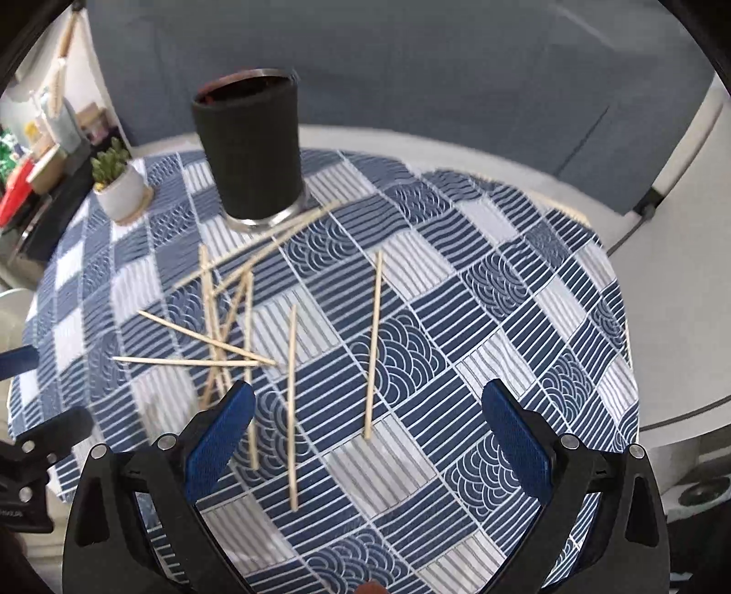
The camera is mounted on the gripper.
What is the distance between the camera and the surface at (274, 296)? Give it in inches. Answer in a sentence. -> The surface at (274, 296) is at a depth of 10.7 inches.
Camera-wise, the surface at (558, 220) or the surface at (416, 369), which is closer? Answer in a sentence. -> Looking at the surface at (558, 220) and the surface at (416, 369), what sits nearer the lens is the surface at (416, 369).
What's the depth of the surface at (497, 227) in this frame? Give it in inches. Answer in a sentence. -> Measured from the camera, the surface at (497, 227) is 13.2 inches away.
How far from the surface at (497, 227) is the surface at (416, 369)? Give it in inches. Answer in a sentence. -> Going straight from the surface at (416, 369) to the surface at (497, 227) covers 8.9 inches.
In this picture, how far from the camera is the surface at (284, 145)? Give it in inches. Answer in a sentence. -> The scene depth at the surface at (284, 145) is 9.2 inches.
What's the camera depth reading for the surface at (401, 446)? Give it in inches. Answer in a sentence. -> Seen from the camera, the surface at (401, 446) lies at a depth of 8.6 inches.
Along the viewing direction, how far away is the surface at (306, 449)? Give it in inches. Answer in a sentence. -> The surface at (306, 449) lies at roughly 8.3 inches from the camera.
